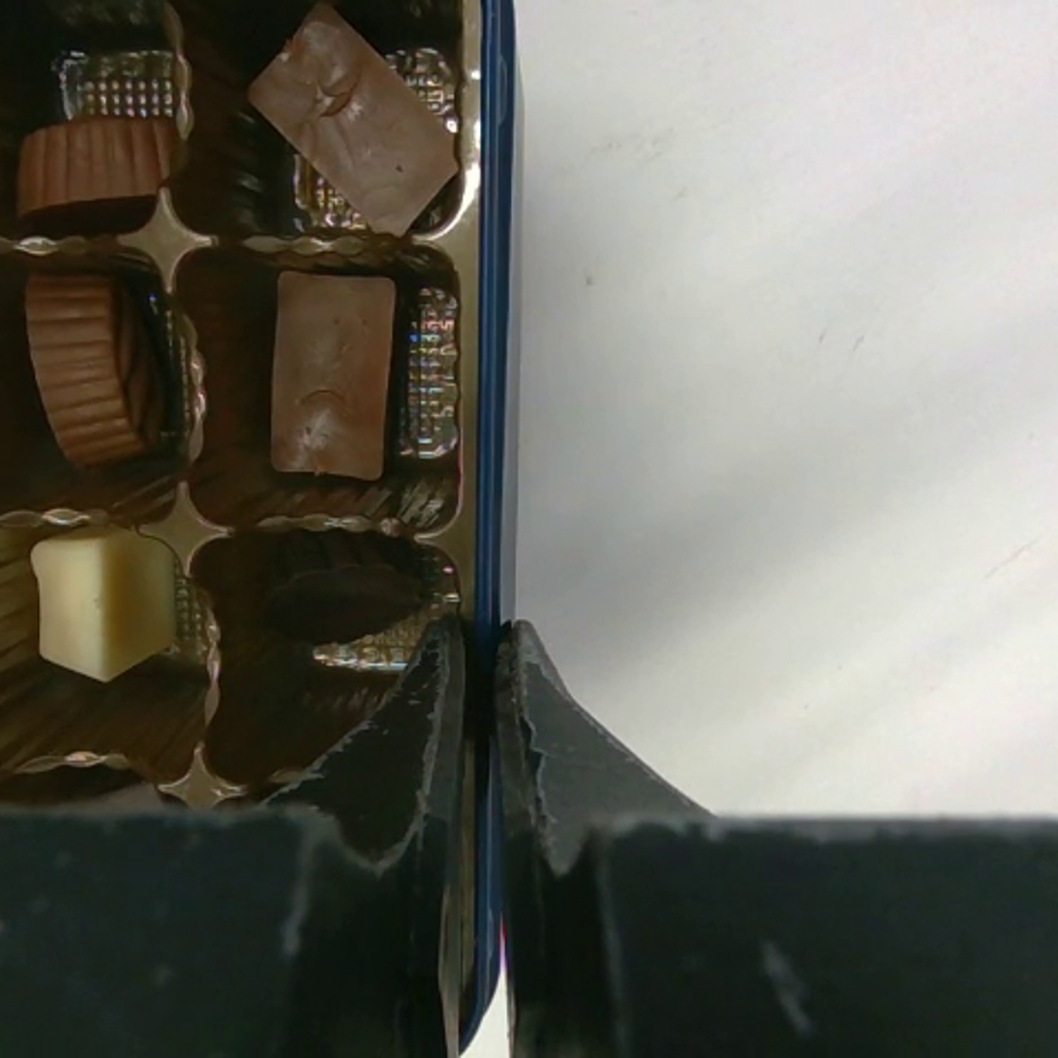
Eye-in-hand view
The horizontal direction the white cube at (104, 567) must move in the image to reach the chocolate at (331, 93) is right.
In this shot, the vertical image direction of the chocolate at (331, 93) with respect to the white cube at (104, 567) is up.
